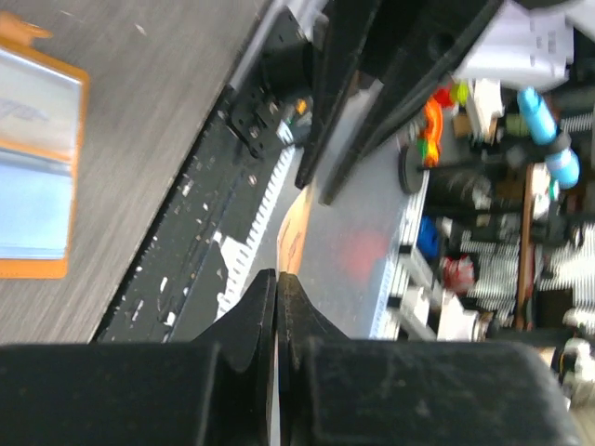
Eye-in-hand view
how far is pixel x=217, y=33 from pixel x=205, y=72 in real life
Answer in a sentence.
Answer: It's about 0.048 meters.
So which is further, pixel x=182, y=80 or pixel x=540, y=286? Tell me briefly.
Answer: Pixel x=540, y=286, I'd say.
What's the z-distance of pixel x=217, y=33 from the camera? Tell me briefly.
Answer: Roughly 0.424 meters from the viewpoint.
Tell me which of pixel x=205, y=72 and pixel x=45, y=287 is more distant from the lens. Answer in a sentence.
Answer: Pixel x=205, y=72 is further.
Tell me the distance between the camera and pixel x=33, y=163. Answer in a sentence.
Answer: Its depth is about 0.266 meters.
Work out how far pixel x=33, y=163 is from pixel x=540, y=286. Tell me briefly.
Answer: Around 3.053 meters, point to point.
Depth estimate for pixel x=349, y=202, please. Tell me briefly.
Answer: 0.653 meters or so.
